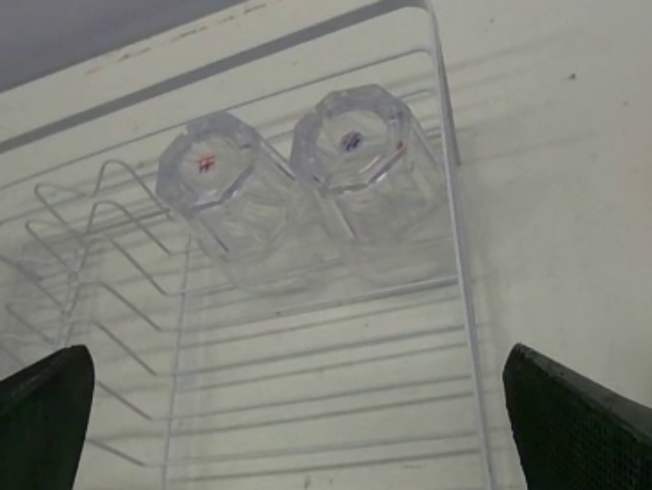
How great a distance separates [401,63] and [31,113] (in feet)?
1.31

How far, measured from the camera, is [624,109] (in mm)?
424

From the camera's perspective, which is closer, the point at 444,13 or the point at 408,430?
the point at 408,430

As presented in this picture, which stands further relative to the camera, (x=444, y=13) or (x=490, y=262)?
(x=444, y=13)

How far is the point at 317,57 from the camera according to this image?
559 mm

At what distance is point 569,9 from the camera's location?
1.567 feet

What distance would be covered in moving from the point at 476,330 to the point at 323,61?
0.27 metres

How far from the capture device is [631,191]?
15.61 inches

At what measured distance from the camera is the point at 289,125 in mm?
533

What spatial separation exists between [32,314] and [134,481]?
19.0 centimetres

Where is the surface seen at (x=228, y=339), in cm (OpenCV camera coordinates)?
(-6.5, 6.3, 46.2)

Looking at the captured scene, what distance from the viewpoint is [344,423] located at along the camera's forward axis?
1.310 ft

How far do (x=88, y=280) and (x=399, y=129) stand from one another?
0.999ft

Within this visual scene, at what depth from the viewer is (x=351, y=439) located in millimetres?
393

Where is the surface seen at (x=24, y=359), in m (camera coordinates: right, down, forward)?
(-0.236, 0.089, 0.535)

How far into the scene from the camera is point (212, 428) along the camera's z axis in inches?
17.07

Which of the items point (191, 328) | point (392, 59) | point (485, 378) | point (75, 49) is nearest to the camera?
point (485, 378)

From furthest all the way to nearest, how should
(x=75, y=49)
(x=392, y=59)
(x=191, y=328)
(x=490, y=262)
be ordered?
(x=75, y=49)
(x=392, y=59)
(x=191, y=328)
(x=490, y=262)

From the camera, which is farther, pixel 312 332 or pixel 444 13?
pixel 444 13

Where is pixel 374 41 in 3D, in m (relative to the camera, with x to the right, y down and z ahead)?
(0.037, -0.155, 0.541)

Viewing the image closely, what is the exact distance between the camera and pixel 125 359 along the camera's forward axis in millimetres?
492

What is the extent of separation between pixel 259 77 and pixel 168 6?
0.17 metres

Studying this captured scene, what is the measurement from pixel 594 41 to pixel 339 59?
0.609 feet
